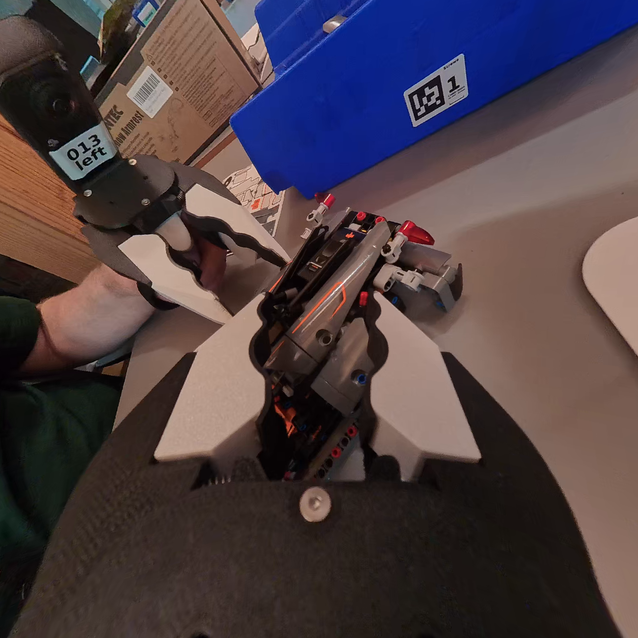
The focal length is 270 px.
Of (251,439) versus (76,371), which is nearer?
(251,439)

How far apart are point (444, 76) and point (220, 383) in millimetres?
248

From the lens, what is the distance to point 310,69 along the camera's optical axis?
0.18 m

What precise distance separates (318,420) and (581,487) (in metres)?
0.12

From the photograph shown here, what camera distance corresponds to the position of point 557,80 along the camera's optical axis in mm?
184

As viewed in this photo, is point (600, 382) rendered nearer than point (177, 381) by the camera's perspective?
No

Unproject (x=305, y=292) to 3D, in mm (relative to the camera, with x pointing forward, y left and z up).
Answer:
(149, 7, 14)

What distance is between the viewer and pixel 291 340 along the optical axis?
141 mm

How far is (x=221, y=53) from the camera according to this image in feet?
1.34

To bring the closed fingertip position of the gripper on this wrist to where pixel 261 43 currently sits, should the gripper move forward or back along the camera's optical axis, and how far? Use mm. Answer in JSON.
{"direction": "forward", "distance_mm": 341}

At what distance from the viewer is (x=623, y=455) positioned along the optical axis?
10.9 centimetres

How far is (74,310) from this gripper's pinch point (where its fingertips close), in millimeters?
373

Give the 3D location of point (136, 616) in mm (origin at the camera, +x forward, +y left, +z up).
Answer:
(38, 26, -42)

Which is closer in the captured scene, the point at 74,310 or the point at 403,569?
the point at 403,569

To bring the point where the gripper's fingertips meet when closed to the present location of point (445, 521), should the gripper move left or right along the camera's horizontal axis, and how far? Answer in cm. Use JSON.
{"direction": "right", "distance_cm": 2.2}

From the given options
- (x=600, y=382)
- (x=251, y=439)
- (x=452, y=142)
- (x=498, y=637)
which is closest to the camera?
(x=498, y=637)

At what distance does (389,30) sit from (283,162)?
0.11 metres

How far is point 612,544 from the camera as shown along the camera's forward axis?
0.335 feet

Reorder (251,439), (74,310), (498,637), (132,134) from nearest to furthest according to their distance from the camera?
1. (498,637)
2. (251,439)
3. (74,310)
4. (132,134)

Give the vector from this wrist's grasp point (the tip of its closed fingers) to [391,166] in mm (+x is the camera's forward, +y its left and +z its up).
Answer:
(87, -64, 122)

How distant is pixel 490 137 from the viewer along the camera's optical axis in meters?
0.20

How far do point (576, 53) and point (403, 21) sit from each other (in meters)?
0.12

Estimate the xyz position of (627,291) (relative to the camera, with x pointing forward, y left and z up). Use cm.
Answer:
(12.4, -14.2, 1.3)

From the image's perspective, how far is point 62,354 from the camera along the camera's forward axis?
38.1 centimetres

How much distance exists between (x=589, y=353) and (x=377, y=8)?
21.6 centimetres

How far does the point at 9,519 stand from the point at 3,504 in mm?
14

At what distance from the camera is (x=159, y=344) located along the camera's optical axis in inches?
13.56
